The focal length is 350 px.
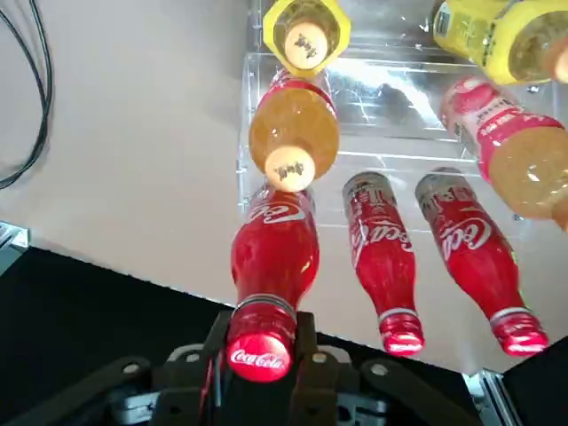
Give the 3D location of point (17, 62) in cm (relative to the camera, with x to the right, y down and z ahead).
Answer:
(-36.2, -21.0, 46.1)

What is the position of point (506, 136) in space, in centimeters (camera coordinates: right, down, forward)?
(17.7, -6.6, 27.4)

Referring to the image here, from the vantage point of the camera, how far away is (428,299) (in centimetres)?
71.6

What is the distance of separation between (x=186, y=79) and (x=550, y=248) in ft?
2.19

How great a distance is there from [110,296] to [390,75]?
63.9cm

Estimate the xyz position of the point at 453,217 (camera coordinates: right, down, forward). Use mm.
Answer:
(146, 0, 299)

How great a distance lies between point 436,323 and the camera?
0.77 m

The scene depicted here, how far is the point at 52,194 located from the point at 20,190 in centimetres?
5.5

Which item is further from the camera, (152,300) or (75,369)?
(152,300)

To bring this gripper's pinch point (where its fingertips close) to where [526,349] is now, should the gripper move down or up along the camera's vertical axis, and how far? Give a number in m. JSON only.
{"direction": "down", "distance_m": 0.035}

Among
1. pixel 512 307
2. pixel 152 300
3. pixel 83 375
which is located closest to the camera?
pixel 512 307

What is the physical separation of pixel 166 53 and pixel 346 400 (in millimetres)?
468

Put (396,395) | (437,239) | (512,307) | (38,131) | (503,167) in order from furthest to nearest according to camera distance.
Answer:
(38,131) > (437,239) > (503,167) > (512,307) > (396,395)

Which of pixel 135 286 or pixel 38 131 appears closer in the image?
pixel 38 131

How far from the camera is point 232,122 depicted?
497mm

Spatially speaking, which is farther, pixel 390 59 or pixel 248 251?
pixel 390 59

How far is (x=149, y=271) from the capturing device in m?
0.70

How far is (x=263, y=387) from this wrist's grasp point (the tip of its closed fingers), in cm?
60.2

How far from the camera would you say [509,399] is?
2.753ft

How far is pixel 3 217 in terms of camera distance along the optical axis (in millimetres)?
636

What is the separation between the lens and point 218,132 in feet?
1.66

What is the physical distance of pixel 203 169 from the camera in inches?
21.55

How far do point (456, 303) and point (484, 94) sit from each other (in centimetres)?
52.4

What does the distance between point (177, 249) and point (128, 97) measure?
11.59 inches

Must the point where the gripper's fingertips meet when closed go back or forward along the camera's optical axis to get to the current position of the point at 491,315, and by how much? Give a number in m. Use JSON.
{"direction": "forward", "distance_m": 0.087}

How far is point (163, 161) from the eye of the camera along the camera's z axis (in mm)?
543

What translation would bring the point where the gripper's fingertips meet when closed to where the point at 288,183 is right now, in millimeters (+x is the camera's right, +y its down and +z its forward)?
(10, -67, 4)
